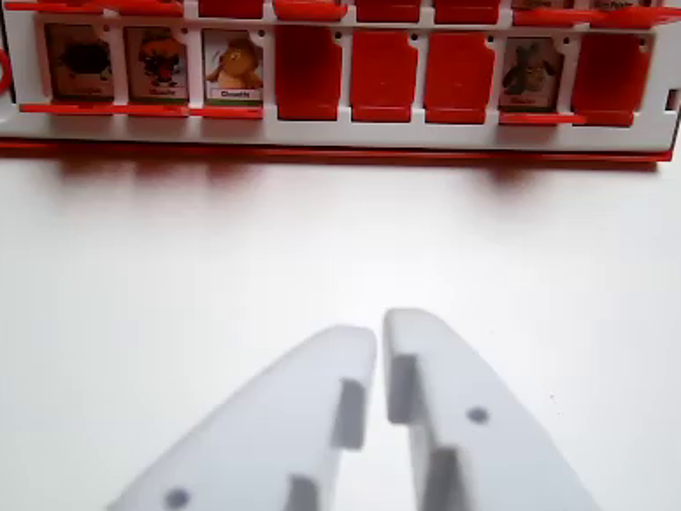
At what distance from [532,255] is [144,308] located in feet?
0.518

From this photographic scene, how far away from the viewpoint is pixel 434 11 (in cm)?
24.8

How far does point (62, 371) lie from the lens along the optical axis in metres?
0.218

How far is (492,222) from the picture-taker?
0.859 feet

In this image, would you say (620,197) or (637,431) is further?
(620,197)

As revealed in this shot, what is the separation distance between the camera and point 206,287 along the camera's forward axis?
0.238 metres

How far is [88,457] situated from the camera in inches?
8.05

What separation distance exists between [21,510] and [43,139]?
0.149 m

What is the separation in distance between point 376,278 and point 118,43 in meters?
0.143

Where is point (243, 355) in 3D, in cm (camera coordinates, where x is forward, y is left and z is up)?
(22.6, 3.7, -3.8)

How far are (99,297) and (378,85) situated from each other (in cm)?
14.2

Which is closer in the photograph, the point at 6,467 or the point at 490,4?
the point at 6,467

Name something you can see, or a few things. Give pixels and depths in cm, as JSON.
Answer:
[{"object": "red flap board", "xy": [311, 134], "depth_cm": 26.2}]

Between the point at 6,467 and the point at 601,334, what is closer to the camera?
the point at 6,467

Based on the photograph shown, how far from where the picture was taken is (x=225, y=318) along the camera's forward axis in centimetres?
23.2

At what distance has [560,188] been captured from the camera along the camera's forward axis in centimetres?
27.2

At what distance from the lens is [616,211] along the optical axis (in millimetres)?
268

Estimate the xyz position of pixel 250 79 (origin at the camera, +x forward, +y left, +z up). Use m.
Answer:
(0.257, 0.038, 0.074)
